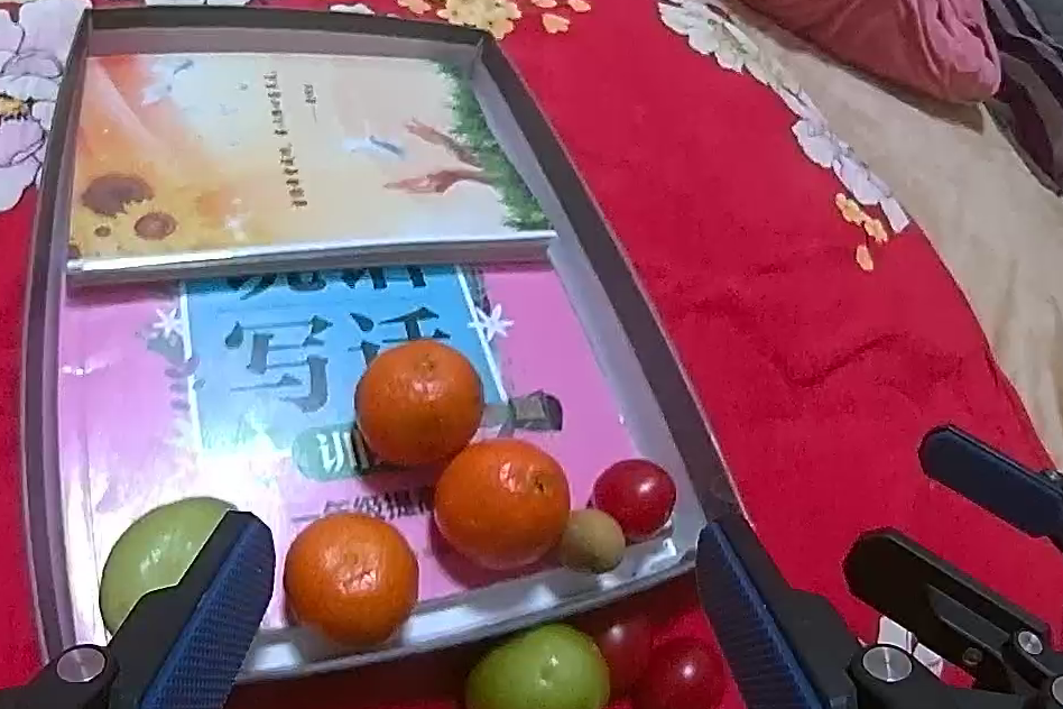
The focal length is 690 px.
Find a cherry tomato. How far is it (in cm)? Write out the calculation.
Location: (632, 491)
Edge pixels: (608, 467), (666, 522)
Apparent span = √((666 - 608)² + (522 - 467)²) = 80 px
Actual span ≈ 2.8 cm
Depth = focal length · actual span / apparent span = 690 · 2.8 / 80 = 24.1 cm
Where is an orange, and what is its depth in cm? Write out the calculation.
Location: (502, 491)
Edge pixels: (440, 478), (563, 527)
Apparent span = √((563 - 440)² + (527 - 478)²) = 132 px
Actual span ≈ 4.0 cm
Depth = focal length · actual span / apparent span = 690 · 4.0 / 132 = 20.9 cm
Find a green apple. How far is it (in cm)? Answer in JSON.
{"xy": [539, 689], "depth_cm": 17.0}
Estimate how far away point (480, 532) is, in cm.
20.1
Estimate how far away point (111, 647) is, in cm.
7.6
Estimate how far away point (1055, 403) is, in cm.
41.9
